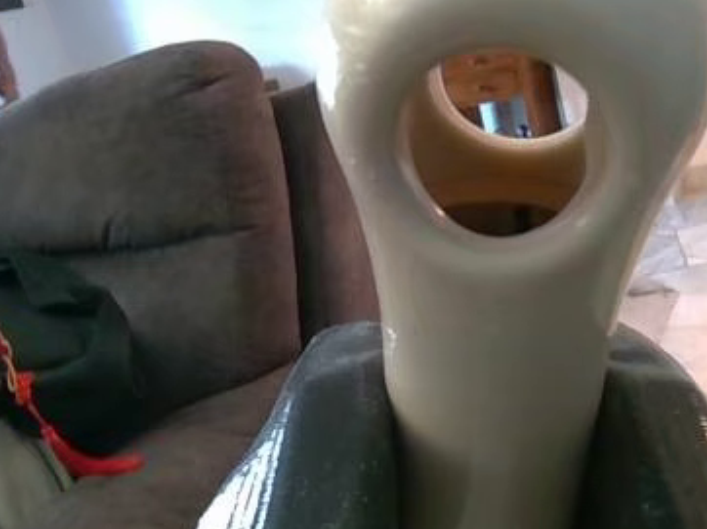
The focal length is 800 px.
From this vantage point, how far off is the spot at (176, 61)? 0.906m.
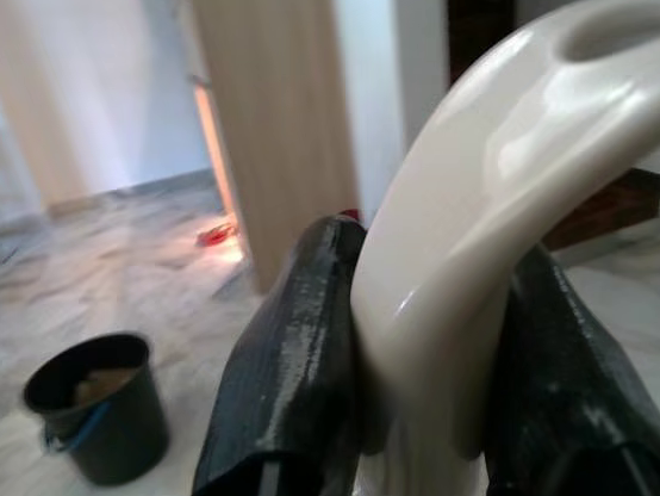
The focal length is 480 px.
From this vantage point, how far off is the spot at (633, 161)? 0.077m.
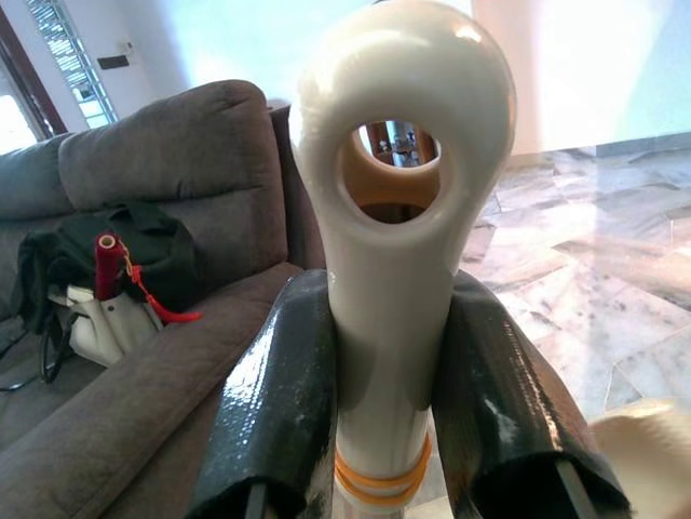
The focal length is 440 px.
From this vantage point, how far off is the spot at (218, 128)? 0.852m.
